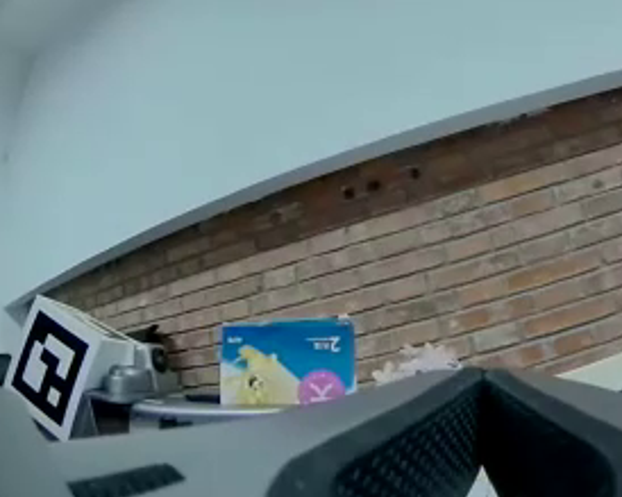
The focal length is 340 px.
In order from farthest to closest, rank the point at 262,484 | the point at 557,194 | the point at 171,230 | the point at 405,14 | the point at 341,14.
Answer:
the point at 171,230 > the point at 341,14 > the point at 405,14 > the point at 557,194 > the point at 262,484

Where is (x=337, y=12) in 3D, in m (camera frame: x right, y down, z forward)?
(0.022, -0.656, 0.871)

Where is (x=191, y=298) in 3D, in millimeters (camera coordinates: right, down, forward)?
(-410, 169, 1274)

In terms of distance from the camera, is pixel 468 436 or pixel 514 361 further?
pixel 514 361

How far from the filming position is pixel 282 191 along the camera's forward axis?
43.56 inches

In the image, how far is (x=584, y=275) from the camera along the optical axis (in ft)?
2.046

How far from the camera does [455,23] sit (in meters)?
0.704

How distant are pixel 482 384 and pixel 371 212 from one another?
86.7 centimetres

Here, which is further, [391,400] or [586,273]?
[586,273]

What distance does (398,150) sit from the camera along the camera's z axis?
0.913 m

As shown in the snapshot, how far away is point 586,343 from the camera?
0.611m

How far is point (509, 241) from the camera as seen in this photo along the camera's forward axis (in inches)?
28.77

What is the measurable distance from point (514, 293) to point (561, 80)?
1.750 feet

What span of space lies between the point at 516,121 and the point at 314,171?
55.9 cm

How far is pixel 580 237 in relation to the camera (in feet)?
2.082

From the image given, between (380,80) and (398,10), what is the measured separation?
22.3 cm

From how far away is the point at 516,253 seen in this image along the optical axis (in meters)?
0.720

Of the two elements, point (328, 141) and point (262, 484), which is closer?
point (262, 484)

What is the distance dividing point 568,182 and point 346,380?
77.3cm

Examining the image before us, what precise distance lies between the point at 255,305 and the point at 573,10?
4.018 ft

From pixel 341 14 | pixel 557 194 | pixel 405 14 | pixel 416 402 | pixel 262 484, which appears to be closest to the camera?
pixel 262 484

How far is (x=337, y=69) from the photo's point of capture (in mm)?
858

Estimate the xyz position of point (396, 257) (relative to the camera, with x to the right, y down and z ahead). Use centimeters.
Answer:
(21.5, 2.6, 88.9)
